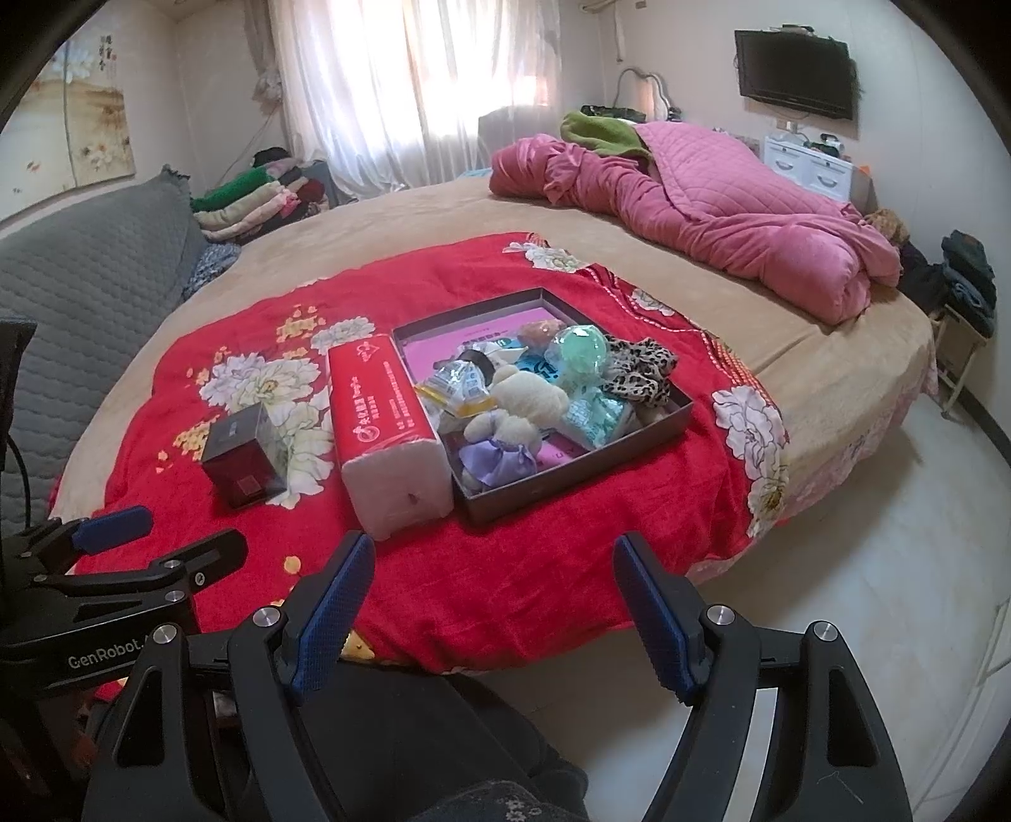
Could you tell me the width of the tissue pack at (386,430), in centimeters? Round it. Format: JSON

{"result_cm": 7}

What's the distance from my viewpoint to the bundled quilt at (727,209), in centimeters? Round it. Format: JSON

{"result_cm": 61}

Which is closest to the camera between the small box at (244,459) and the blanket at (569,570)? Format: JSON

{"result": "blanket"}

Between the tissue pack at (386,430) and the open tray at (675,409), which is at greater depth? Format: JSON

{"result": "open tray"}

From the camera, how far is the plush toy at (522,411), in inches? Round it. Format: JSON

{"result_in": 11}

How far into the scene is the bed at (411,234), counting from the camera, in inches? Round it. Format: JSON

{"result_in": 37}

